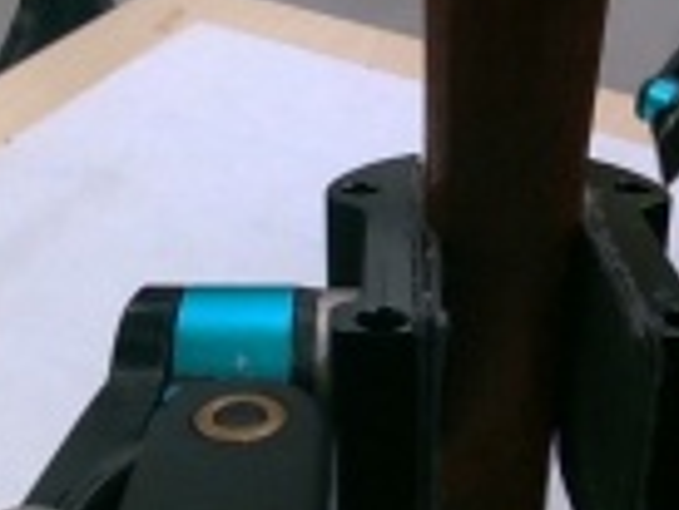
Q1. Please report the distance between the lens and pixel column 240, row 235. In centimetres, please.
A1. ~52.2 cm

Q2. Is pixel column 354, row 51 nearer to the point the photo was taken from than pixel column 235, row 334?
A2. Nope

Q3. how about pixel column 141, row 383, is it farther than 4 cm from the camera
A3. Yep

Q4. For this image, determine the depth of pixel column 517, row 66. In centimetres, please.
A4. ~8.1 cm

